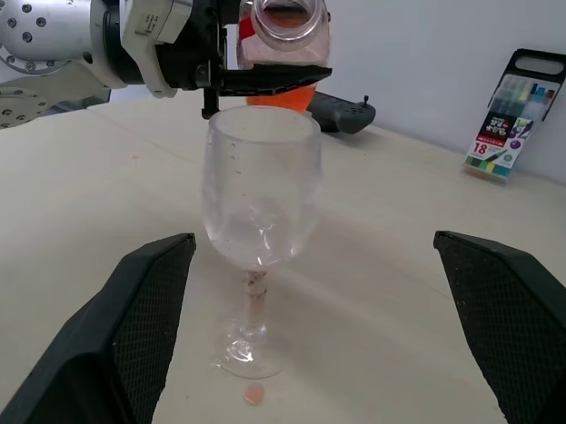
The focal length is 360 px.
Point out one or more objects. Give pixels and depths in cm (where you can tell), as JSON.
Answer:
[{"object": "clear stemmed glass", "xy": [262, 198]}, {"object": "orange drink", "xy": [285, 94], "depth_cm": 24.8}, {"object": "orange drop", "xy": [254, 393], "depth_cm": 23.9}]

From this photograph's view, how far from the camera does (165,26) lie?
0.18 m

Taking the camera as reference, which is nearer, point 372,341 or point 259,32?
point 259,32

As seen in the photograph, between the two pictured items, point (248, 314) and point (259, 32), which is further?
point (248, 314)

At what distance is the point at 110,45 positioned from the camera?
0.22 metres

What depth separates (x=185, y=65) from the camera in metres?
0.21

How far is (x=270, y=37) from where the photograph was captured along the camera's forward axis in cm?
20.7

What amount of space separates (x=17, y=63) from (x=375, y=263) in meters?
0.33

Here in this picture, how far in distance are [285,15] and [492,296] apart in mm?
197

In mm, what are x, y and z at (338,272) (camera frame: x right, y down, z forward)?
(53, 59, 346)

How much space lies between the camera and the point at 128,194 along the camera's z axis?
43.4cm

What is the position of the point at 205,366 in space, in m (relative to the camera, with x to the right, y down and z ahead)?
(-0.055, 0.110, 0.253)

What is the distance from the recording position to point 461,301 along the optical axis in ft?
0.30

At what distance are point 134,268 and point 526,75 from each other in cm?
63.7

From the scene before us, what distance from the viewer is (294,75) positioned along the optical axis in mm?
229

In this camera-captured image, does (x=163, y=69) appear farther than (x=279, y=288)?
No

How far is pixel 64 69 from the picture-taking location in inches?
8.63
